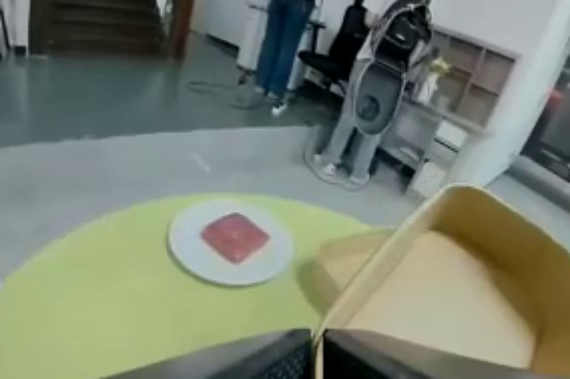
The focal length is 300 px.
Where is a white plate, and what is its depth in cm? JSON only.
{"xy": [195, 257], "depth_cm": 31.5}
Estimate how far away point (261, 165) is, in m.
2.04
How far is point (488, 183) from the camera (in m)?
3.15
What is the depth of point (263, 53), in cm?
249.1
